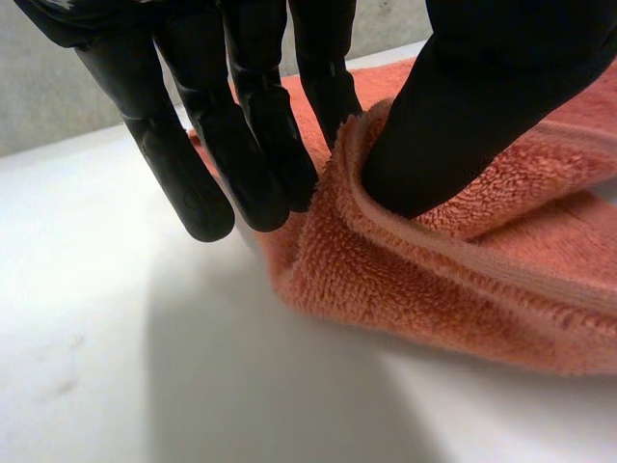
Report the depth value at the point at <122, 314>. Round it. 26cm
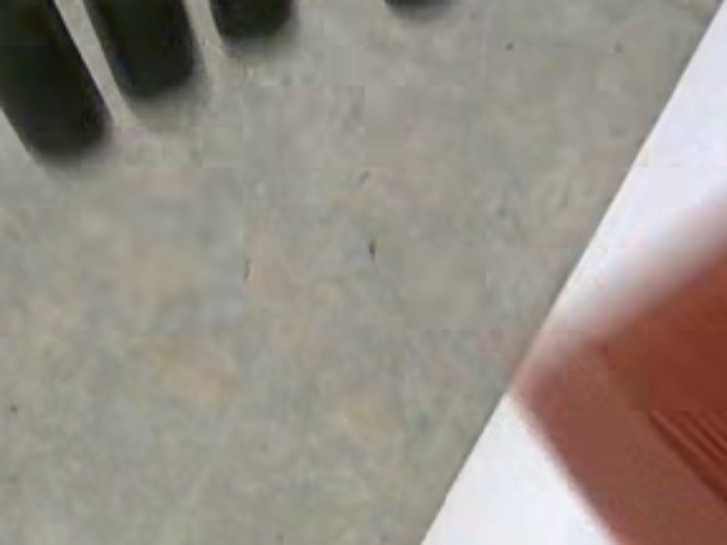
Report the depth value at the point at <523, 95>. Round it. 53cm
